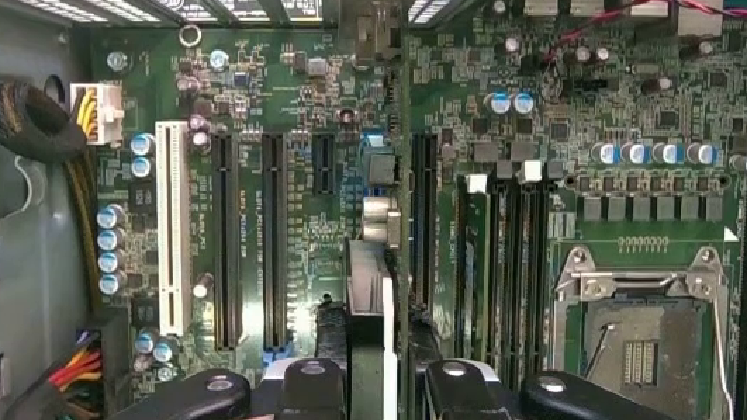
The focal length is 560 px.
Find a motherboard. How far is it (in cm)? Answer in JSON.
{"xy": [553, 183], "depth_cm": 21.7}
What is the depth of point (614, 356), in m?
0.236
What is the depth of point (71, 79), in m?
0.221
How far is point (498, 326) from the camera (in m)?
0.234
